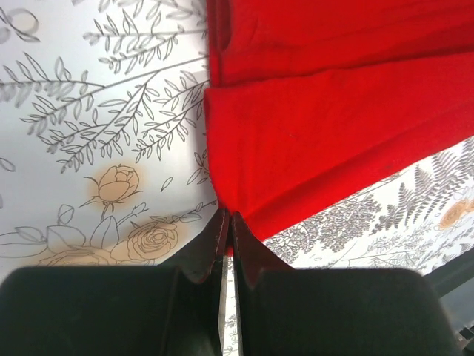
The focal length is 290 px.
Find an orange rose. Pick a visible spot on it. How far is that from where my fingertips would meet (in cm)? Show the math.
Where the fingertips would meet: at (228, 215), depth ≈ 14.9 cm
Orange rose: at (149, 242), depth ≈ 15.0 cm
Ahead = object depth - fingertip depth = 15.0 - 14.9 = 0.1 cm
Right of the fingertips ≈ -4.1 cm
Down from the fingertips ≈ 1.4 cm
Total distance = √(ahead² + right² + down²) = √(0.1² + (-4.1)² + 1.4²) = 4.3 cm
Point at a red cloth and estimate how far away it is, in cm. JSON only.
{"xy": [378, 103], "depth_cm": 16.5}
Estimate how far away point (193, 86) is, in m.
0.118
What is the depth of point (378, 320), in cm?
2.9
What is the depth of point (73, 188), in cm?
11.8
